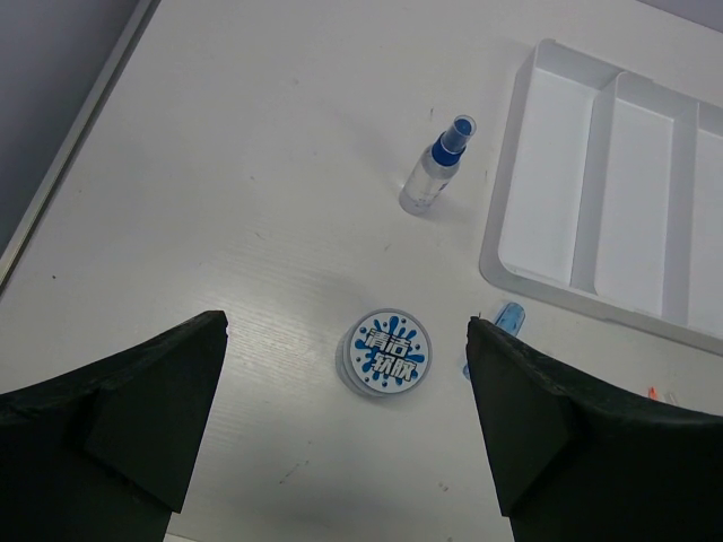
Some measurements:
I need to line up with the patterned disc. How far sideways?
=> right by 2.4 cm
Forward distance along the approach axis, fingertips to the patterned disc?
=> approx. 7.9 cm
